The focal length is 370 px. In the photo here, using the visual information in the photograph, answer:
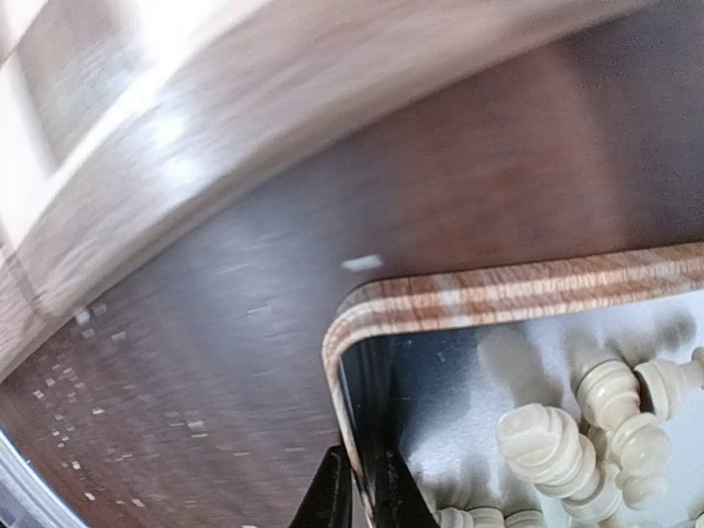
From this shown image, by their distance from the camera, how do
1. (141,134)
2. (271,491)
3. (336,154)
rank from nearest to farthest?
(141,134) → (336,154) → (271,491)

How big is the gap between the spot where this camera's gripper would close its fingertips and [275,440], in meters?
0.025

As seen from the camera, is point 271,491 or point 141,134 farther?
point 271,491

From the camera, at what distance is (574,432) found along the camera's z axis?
77 millimetres

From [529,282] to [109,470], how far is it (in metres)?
0.183

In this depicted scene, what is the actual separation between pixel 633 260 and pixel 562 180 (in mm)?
25

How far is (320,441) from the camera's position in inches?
3.67

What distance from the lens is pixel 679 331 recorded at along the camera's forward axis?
0.221 feet

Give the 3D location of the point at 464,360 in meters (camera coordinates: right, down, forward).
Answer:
(0.024, 0.023, 0.081)

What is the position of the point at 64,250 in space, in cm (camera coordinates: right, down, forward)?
(-5.4, -0.2, 5.4)

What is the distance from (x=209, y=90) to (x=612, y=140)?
7.0 cm

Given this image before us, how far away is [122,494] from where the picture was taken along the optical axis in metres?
0.133

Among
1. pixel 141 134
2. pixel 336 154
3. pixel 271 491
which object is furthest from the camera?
pixel 271 491

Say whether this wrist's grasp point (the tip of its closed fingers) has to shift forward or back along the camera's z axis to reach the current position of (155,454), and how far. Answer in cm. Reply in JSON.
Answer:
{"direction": "forward", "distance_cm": 1.9}

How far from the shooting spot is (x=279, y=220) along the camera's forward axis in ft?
0.242

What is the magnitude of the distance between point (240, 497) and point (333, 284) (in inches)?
3.72

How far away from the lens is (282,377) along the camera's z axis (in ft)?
0.286

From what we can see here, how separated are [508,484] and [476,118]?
98 mm

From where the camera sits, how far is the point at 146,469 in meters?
0.117

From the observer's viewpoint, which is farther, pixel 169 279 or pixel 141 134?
pixel 169 279

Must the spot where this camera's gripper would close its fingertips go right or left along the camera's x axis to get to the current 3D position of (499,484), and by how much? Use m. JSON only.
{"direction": "right", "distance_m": 0.040}

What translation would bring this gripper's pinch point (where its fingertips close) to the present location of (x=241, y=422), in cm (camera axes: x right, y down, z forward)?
(-3.5, -0.9, 0.4)

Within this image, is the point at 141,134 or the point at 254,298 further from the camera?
the point at 254,298

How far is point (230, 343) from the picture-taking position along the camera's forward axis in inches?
3.40

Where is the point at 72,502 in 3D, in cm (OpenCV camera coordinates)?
(-19.1, 16.1, 16.2)

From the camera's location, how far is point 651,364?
7.1 cm

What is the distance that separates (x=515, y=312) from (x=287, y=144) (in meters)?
0.051
